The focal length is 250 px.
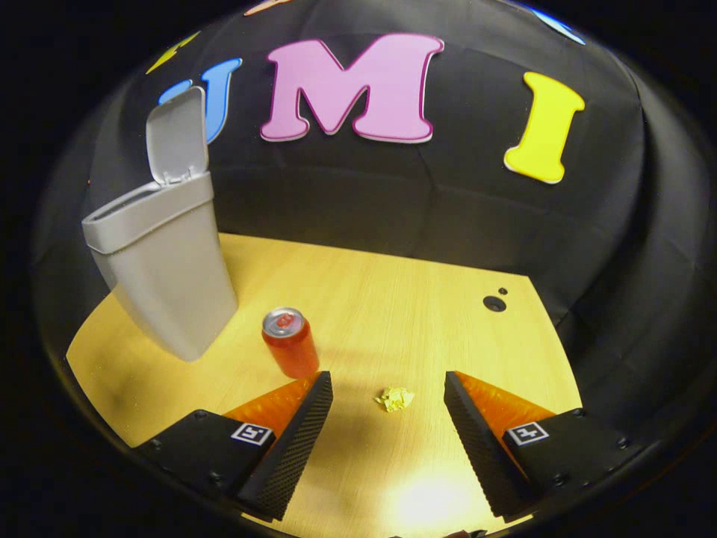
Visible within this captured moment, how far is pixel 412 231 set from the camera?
0.56 metres

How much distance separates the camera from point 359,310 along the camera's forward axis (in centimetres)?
44.4

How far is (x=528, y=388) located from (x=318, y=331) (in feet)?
1.24

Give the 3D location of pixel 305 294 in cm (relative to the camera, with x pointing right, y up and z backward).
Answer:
(-10.9, -6.0, -48.1)

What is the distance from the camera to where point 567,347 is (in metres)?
0.53

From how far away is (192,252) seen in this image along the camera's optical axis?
294mm

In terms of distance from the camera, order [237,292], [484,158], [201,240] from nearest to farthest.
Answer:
[201,240], [484,158], [237,292]

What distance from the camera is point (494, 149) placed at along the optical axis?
14.51 inches

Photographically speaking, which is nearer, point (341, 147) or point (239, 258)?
point (341, 147)

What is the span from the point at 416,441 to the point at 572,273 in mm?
710

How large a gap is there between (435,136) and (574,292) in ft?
2.42

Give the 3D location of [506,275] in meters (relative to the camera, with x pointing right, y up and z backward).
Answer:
(0.401, -0.018, -0.562)

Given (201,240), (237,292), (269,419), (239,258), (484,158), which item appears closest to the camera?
(269,419)

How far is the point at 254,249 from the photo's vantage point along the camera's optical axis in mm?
644

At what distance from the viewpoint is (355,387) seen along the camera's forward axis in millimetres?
298

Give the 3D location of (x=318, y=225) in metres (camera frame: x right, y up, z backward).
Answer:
(-0.104, 0.127, -0.598)

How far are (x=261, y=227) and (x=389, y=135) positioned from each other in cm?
44.0

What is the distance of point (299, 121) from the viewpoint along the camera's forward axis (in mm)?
392

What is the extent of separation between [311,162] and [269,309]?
1.174 ft

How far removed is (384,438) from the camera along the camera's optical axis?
22.6cm

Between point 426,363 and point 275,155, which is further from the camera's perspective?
point 275,155

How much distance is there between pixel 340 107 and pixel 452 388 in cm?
50.9
